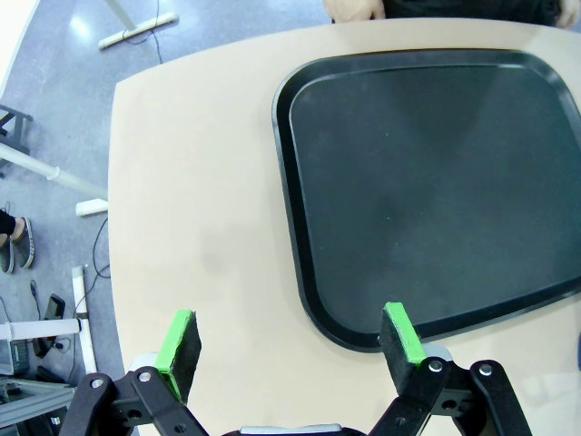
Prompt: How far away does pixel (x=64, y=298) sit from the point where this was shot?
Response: Approximately 125.3 centimeters

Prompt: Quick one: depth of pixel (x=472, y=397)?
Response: Approximately 8.4 centimeters

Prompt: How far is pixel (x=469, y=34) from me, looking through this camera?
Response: Approximately 29.6 centimeters

